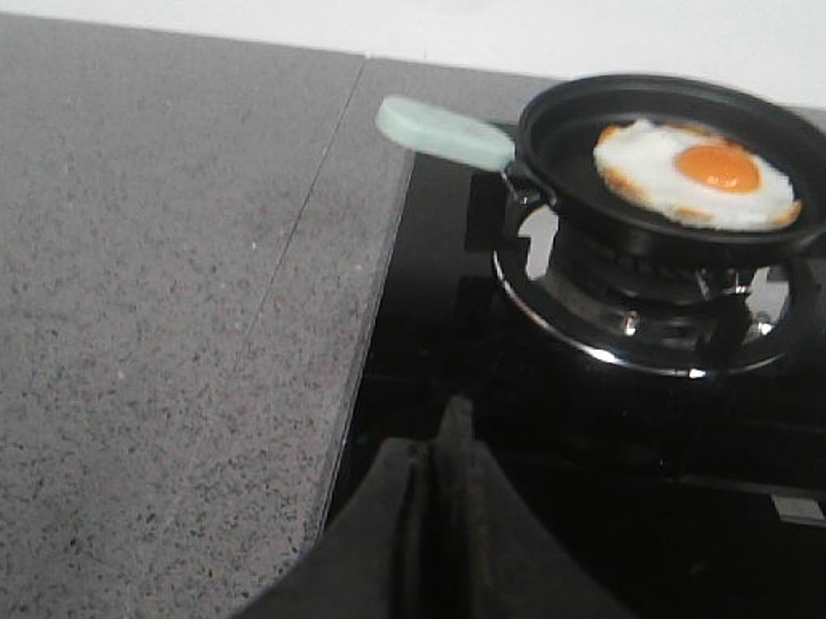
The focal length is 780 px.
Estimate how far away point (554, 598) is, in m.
0.076
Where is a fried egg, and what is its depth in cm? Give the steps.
Location: (682, 172)
Endpoints: (597, 145), (799, 213)
Span in the image = sqrt((799 - 597)**2 + (213 - 145)**2) = 213 px
Actual span ~ 10.5 cm
Distance = focal length * actual span / span in the image = 780 * 10.5 / 213 = 38.5 cm
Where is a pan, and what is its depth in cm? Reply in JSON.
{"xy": [557, 135], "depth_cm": 43.1}
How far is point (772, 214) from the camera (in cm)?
38.5
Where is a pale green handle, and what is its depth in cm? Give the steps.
Location: (421, 127)
Endpoints: (377, 114), (514, 153)
Span in the image = sqrt((514 - 377)**2 + (153 - 114)**2) = 142 px
Actual span ~ 6.3 cm
Distance = focal length * actual span / span in the image = 780 * 6.3 / 142 = 34.6 cm
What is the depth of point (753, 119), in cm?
43.9
